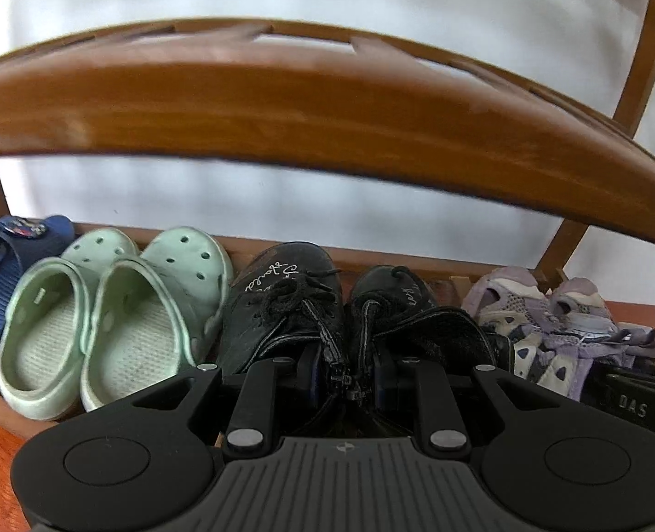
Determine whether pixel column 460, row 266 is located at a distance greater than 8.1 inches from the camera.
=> yes
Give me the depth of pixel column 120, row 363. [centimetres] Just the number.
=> 18
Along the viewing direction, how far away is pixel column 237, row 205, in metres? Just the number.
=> 0.33
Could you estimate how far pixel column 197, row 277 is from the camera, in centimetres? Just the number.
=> 23
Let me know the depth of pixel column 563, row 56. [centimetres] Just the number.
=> 22
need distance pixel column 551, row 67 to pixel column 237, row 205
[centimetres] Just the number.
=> 33
